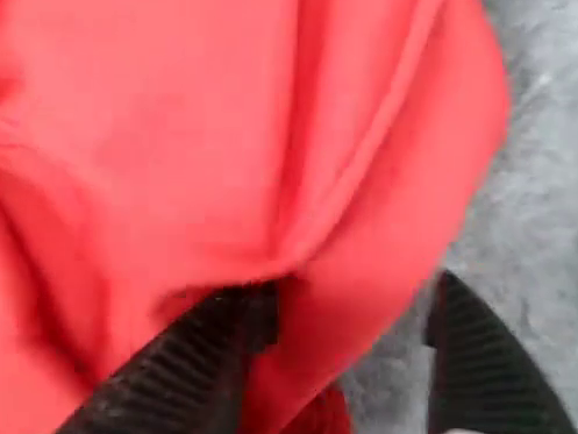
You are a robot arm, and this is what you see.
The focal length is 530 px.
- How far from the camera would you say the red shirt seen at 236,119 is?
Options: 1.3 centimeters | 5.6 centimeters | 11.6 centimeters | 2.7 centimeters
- 11.6 centimeters
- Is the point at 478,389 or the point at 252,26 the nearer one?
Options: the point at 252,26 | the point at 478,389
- the point at 478,389
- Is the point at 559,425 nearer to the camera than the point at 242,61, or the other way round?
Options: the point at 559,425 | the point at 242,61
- the point at 559,425
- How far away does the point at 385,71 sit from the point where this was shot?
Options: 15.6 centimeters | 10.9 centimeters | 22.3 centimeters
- 10.9 centimeters
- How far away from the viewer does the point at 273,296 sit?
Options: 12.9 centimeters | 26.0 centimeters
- 12.9 centimeters
